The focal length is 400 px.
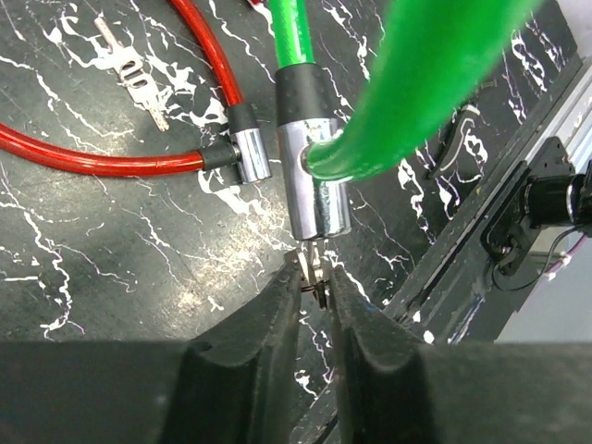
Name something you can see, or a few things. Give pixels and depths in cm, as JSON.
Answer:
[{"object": "small silver key", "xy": [309, 270], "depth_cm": 13.9}]

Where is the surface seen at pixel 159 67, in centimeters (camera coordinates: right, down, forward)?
(-10.1, -11.5, 30.2)

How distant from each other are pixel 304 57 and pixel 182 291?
22.3cm

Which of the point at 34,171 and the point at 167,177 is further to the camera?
the point at 167,177

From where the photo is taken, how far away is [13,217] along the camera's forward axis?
0.262 m

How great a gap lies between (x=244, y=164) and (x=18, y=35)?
16.4cm

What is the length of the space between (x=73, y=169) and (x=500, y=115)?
0.455 m

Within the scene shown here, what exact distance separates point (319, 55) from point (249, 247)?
18.5 cm

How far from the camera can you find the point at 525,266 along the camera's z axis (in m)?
0.485

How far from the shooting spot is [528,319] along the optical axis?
1.612ft

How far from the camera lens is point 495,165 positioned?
46.8 cm

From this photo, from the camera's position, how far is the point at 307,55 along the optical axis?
0.134 metres

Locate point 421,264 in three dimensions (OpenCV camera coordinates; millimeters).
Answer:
(133, 44, 415)

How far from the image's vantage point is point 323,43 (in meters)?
0.364

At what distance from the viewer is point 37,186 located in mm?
268

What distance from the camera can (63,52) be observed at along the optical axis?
0.904 ft

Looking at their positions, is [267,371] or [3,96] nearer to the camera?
[267,371]

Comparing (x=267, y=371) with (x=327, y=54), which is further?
(x=327, y=54)
